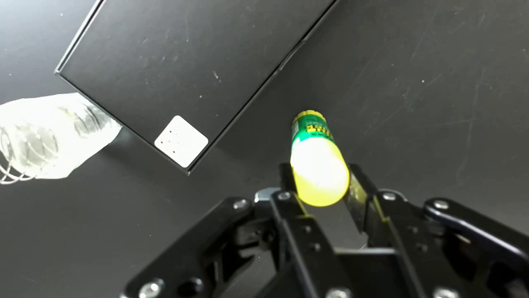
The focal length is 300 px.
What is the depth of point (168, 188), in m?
0.29
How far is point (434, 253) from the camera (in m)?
0.09
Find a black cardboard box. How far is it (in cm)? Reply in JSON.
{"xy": [171, 61], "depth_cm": 17.5}
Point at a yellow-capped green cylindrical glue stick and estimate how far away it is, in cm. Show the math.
Position in the image: (320, 170)
Endpoints: (291, 164), (339, 152)
Span in pixels = √((339 − 291)² + (164 − 152)²) = 49 px
True span ≈ 2.7 cm
Distance = focal length × true span / span in pixels = 300 × 2.7 / 49 = 16.5 cm
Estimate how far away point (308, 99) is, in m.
0.26
